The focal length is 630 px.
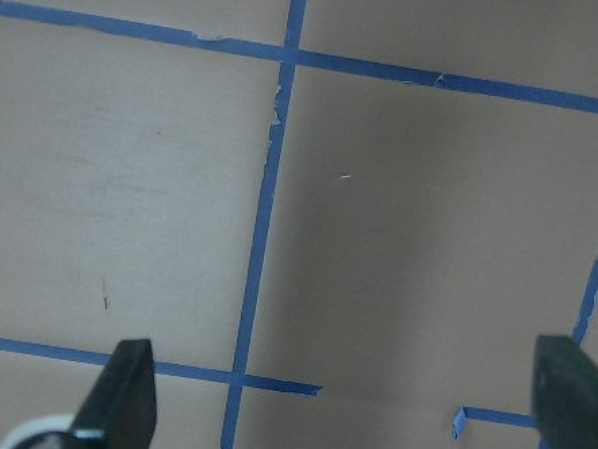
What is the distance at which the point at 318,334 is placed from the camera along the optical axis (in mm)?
462

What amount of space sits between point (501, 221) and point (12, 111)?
0.34 meters

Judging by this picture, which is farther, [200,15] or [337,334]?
[337,334]

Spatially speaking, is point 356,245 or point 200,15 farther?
point 356,245

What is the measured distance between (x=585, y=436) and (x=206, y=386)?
383 millimetres

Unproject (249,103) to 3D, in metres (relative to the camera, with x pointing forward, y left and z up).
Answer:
(0.415, 0.033, 0.080)

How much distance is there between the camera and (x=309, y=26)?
401 mm

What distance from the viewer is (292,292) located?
1.486ft

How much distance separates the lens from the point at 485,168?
0.43 meters

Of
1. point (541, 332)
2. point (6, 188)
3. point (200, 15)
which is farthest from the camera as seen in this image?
point (541, 332)

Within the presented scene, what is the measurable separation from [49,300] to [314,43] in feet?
0.85

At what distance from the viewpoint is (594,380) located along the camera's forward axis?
12.2 centimetres

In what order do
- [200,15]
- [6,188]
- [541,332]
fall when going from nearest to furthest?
[200,15], [6,188], [541,332]

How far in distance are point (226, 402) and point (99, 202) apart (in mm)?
175

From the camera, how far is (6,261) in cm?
44.6

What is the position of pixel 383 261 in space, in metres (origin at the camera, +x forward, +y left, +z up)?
(0.446, -0.059, -0.026)

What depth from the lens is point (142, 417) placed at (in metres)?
0.14

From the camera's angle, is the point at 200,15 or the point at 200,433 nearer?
the point at 200,15

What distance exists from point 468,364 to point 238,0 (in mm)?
302

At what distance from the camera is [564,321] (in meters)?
0.46

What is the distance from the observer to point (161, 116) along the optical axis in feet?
1.37

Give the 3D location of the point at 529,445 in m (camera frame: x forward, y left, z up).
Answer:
(0.487, -0.175, -0.168)

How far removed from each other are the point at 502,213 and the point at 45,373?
350 mm
